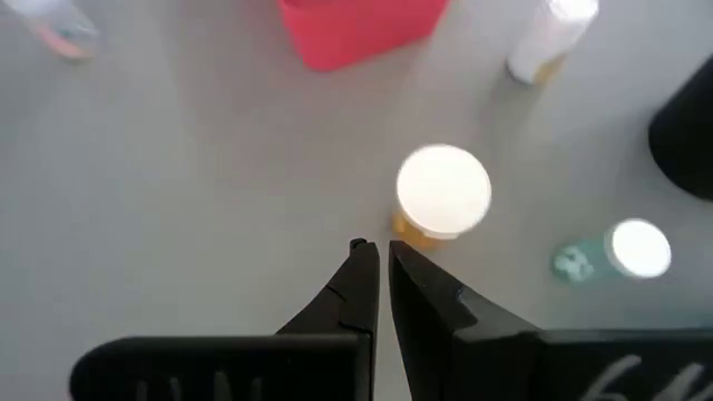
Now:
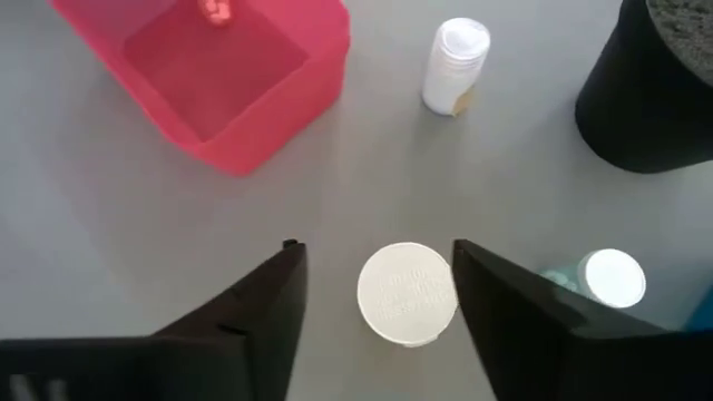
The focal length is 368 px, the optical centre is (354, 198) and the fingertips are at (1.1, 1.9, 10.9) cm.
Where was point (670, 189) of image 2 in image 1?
out of view
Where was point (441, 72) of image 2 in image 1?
[540, 32]
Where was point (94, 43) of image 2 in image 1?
out of view
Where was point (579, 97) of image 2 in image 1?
[660, 113]
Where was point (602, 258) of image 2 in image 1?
[631, 229]
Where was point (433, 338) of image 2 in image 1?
[456, 234]
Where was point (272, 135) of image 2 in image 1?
[361, 40]
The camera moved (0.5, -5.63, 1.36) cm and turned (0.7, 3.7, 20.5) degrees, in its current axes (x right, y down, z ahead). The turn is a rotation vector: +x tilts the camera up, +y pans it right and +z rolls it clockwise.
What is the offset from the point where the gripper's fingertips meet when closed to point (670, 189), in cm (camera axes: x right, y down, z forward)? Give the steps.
Same point in image 1: out of view, so can't triangulate
Estimated depth ≈ 23.7 cm
Right of the camera ≈ 20.6 cm
Down from the camera ≈ -0.6 cm
From the fingertips = (right, down, depth) - fingertips = (20.6, -0.6, 23.7) - (1.1, 1.9, 10.9) = (19.5, -2.5, 12.8) cm
Between the fingers? no
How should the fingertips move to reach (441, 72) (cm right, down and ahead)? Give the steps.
Same point in image 1: (540, 32)
Lens distortion: small
Corrected for the turn = (540, 32) rotated by (-0.7, -3.7, -20.5) degrees = (444, -8)
Parallax in y = -8 - 72 = -80 px
Pixels from centre = -8 - 198 = -206 px
Depth = (focal length · move down - pixels from centre · move ahead) / parallax = (368 · (-5.63) - (-206) · 1.36) / (-80) = (-2071.84 - (-280.16)) / (-80) = -1791.68 / (-80) = 22.4 cm
Right of the camera = (x - centre x) · depth / focal length = (441 - 354) · 22.4 / 368 = 5.3 cm
Down from the camera = (y - centre y) · depth / focal length = (72 - 198) · 22.4 / 368 = -7.7 cm
From the fingertips = (right, down, depth) - fingertips = (5.3, -7.7, 22.4) - (1.1, 1.9, 10.9) = (4.2, -9.6, 11.5) cm
Between the fingers? no
